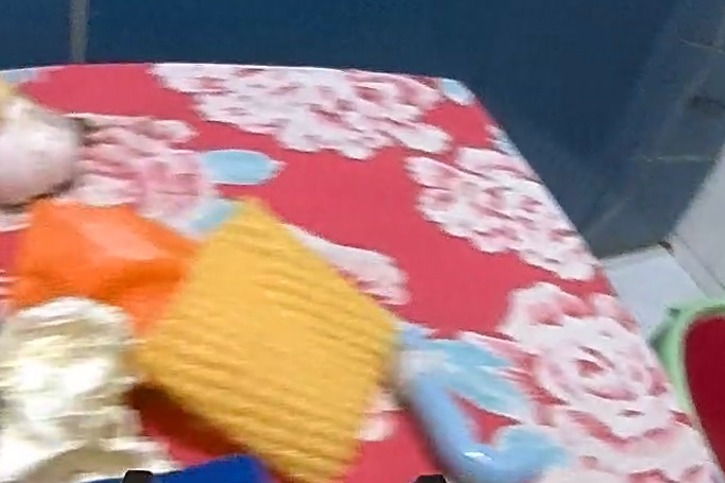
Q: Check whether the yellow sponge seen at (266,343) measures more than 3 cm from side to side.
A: Yes
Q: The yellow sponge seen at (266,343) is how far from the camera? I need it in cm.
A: Around 20.8 cm
